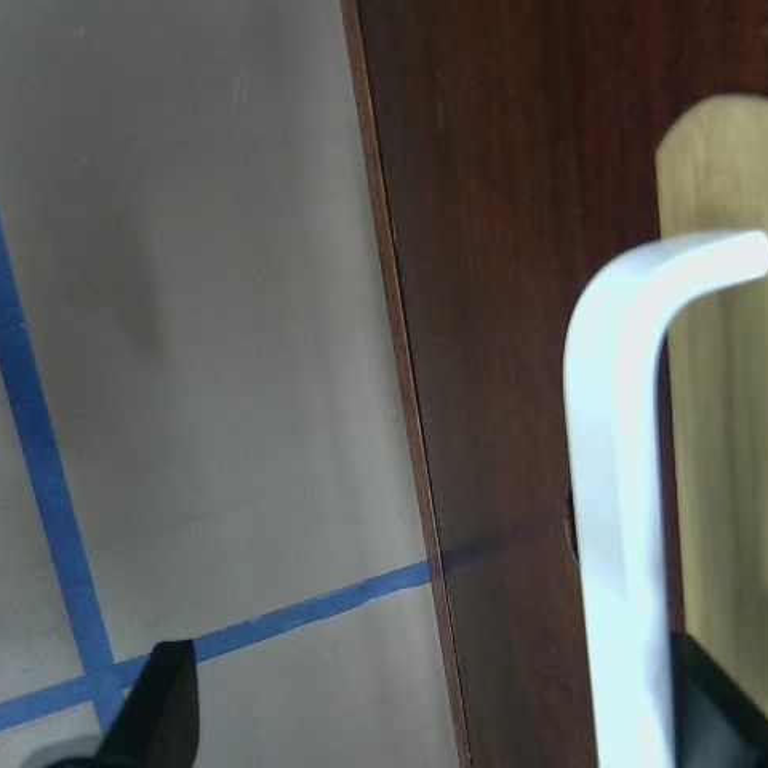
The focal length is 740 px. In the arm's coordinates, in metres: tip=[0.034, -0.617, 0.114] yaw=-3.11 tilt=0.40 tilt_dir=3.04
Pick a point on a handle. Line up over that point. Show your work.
Handle: pixel (628, 308)
Where the gripper would land: (269, 499)
Error right in the image ≈ 0.012 m
Error up in the image ≈ 0.076 m
Image right, in the arm's axes = (cos(yaw), sin(yaw)) = (cos(-3.11), sin(-3.11)) = (-1.000, -0.032)
Image up, in the arm's axes = (-sin(yaw), cos(yaw)) = (0.032, -1.000)
Move = error right * image right + error up * image up = 0.012 * (-1.000, -0.032) + 0.076 * (0.032, -1.000) = (-0.010, -0.076) m
New position = tip + move = (0.034, -0.617) + (-0.010, -0.076) = (0.024, -0.693) m
Distance to move = sqrt((-0.010)^2 + (-0.076)^2) = 0.077 m
Lined up already (within 0.02 m)? 0.077 >= 0.02, so no
